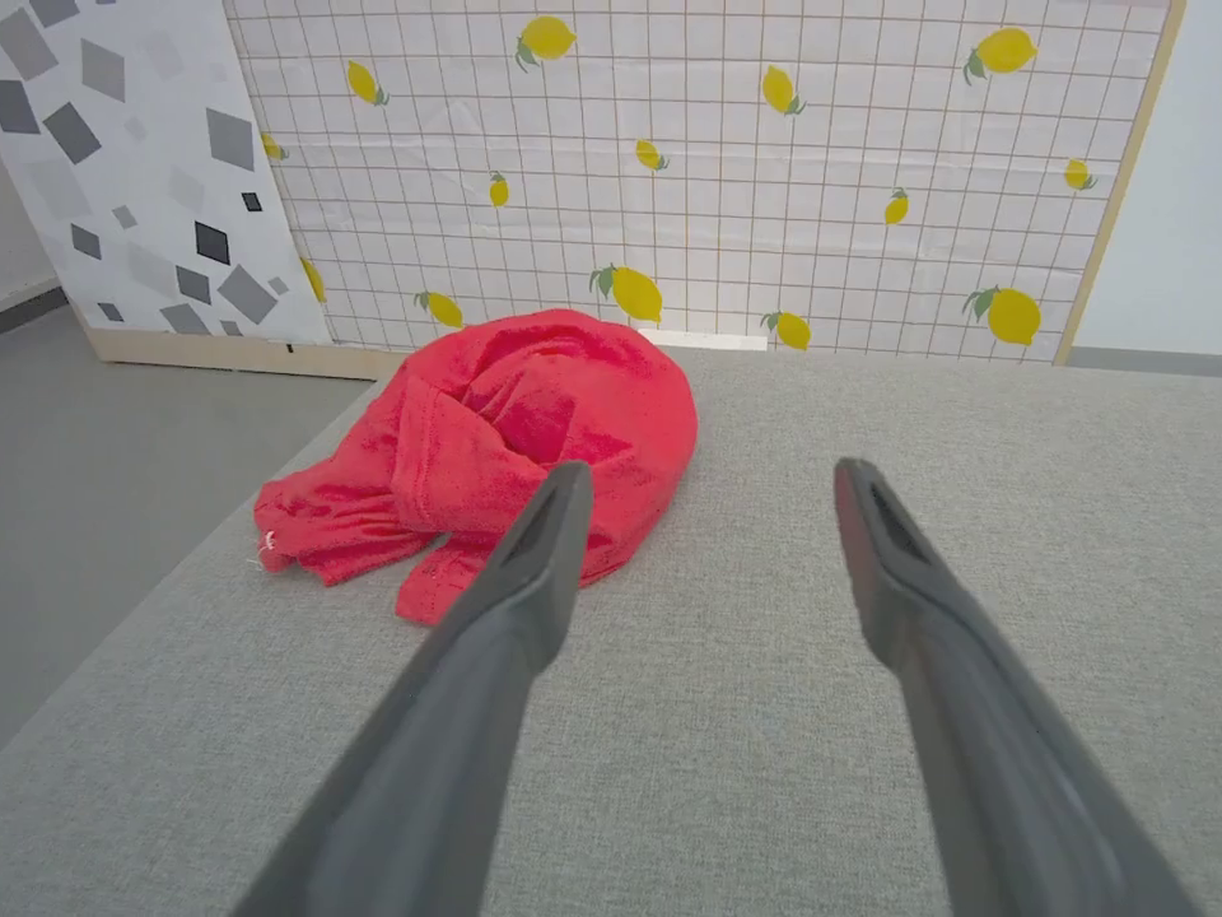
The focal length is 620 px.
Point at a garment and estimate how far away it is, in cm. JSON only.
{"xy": [540, 390], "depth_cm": 29.6}
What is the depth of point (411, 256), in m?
1.00
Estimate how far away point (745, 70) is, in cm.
80.1
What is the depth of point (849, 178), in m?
0.86
